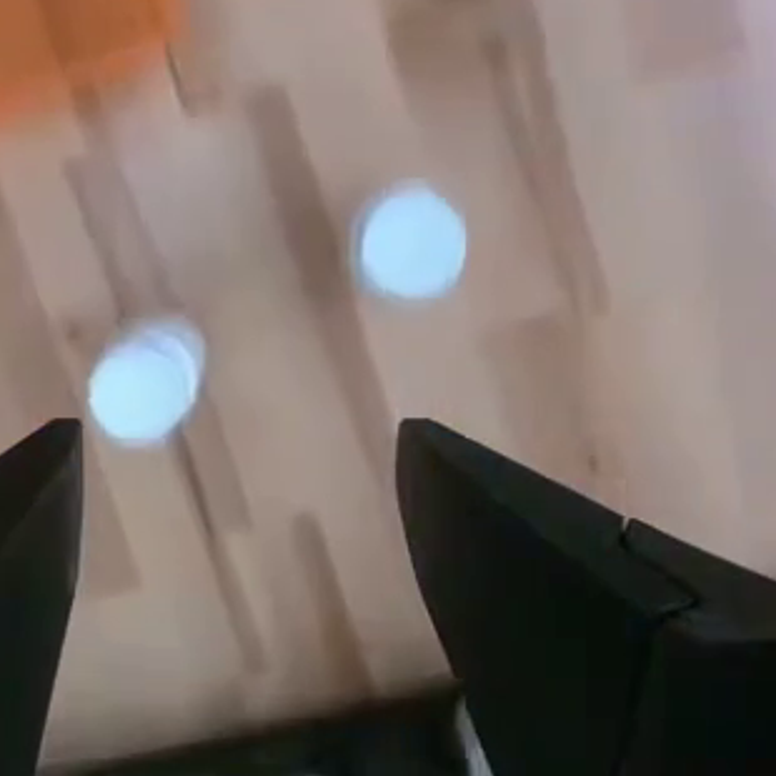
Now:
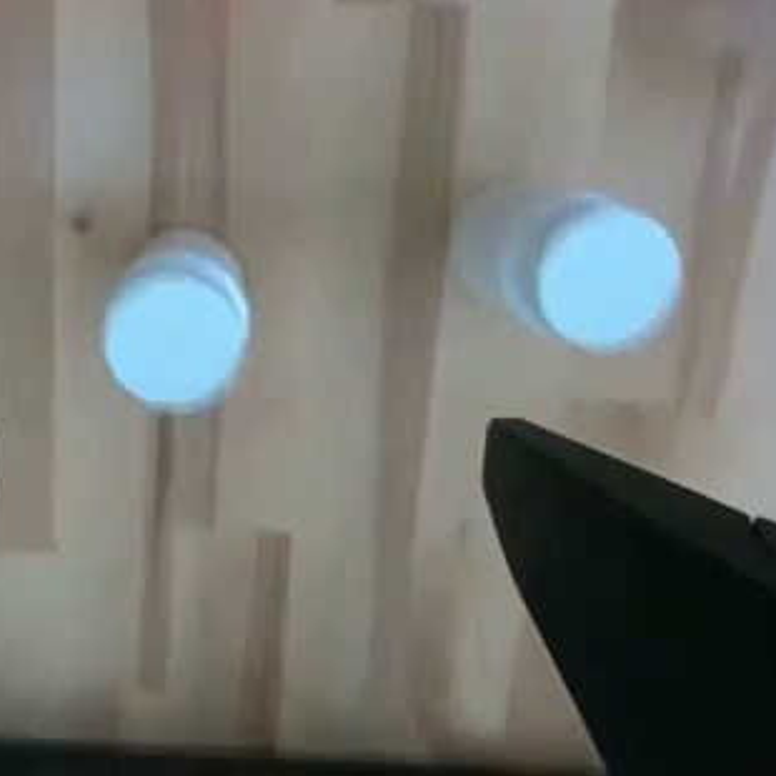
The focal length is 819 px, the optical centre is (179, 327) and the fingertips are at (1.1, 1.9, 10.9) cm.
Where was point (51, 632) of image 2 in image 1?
[162, 649]
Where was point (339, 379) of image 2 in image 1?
[300, 380]
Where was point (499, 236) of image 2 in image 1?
[368, 238]
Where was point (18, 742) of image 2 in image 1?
[162, 747]
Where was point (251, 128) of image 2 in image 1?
[164, 227]
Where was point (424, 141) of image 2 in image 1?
[291, 190]
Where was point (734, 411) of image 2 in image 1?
[624, 298]
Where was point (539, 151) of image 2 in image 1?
[380, 167]
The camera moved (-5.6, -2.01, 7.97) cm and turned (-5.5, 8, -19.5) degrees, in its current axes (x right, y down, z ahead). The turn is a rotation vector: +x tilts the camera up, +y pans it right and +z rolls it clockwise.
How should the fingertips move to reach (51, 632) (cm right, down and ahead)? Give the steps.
In image 1: (162, 649)
Lens distortion: small
Corrected for the turn = (162, 649) rotated by (5.5, -8, 19.5) degrees = (-42, 526)
Shift in y = 526 - 632 = -106 px
Pixels from centre = 526 - 327 = 199 px
Depth = (focal length * move down - pixels from centre * move ahead) / shift = (819 * (-2.01) - 199 * 7.97) / (-106) = (-1646.19 - 1586.03) / (-106) = -3232.22 / (-106) = 30.5 cm
Right of the camera = (x - centre x) * depth / focal length = (51 - 179) * 30.5 / 819 = -4.8 cm
Down from the camera = (y - centre y) * depth / focal length = (632 - 327) * 30.5 / 819 = 11.4 cm
Offset = (right, down, depth) - fingertips = (-4.8, 11.4, 30.5) - (1.1, 1.9, 10.9) = (-5.9, 9.5, 19.6) cm
Between the fingers? no
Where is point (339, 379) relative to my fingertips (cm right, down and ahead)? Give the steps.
In image 1: (300, 380)
Lens distortion: small
Corrected for the turn = (300, 380) rotated by (5.5, -8, 19.5) degrees = (176, 320)
Shift in x = 176 - 339 = -163 px
Pixels from centre = 176 - 179 = -3 px
Depth = (focal length * move right - pixels from centre * move ahead) / shift = (819 * (-5.6) - (-3) * 7.97) / (-163) = (-4586.4 - (-23.91)) / (-163) = -4562.49 / (-163) = 28.0 cm
Right of the camera = (x - centre x) * depth / focal length = (339 - 179) * 28.0 / 819 = 5.5 cm
Down from the camera = (y - centre y) * depth / focal length = (379 - 327) * 28.0 / 819 = 1.8 cm
Offset = (right, down, depth) - fingertips = (5.5, 1.8, 28.0) - (1.1, 1.9, 10.9) = (4.4, -0.1, 17.1) cm
Between the fingers? no
